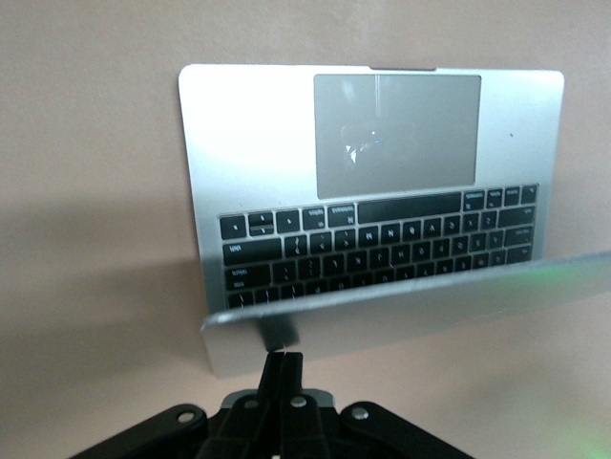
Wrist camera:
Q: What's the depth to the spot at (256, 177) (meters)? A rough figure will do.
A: 0.25
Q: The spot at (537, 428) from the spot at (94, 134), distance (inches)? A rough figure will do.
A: 20
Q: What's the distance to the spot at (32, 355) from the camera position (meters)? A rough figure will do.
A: 0.23
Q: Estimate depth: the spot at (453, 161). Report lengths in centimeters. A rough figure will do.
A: 29
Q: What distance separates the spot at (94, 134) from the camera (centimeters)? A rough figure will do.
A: 22
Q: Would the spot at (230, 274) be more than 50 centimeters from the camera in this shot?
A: no
